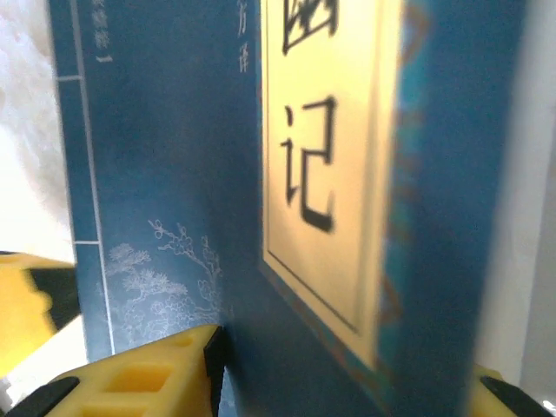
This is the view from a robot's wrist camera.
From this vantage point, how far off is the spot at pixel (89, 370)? approx. 67 millimeters
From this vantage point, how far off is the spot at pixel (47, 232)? approx. 176 millimeters
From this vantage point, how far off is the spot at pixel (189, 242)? approx. 95 millimeters
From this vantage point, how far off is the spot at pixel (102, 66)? approx. 95 millimeters
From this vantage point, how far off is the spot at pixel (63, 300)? approx. 112 millimeters
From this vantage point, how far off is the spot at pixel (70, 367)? approx. 194 millimeters
